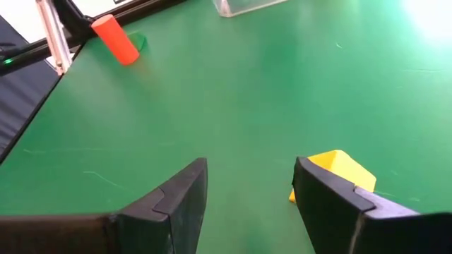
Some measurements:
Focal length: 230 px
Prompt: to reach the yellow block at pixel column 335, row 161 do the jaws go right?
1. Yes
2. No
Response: 1

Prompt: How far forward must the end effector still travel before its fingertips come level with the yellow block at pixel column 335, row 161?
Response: 1.0 centimetres

